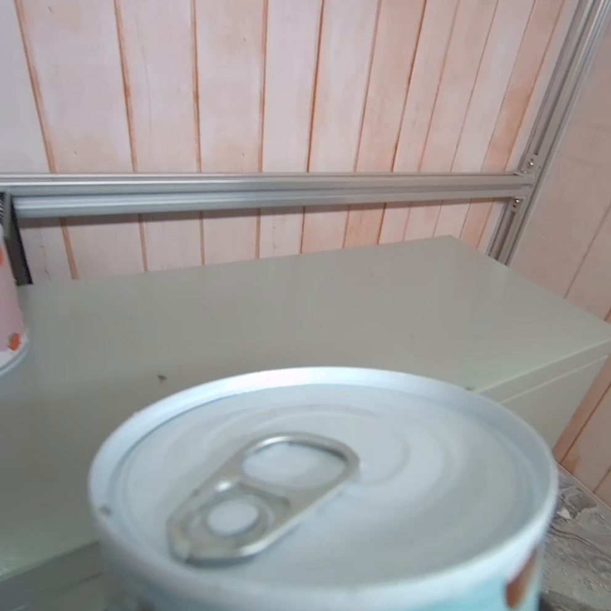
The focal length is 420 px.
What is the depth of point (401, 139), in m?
0.579
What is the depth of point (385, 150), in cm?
57.6
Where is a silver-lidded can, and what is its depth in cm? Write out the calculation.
Location: (324, 510)
Opposite edges: (100, 536), (543, 536)
Apparent size = 543 - 100 = 443 px
True size ≈ 7.0 cm
Depth = focal length · true size / apparent size = 420 · 7.0 / 443 = 6.6 cm
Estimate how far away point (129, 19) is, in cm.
37.0
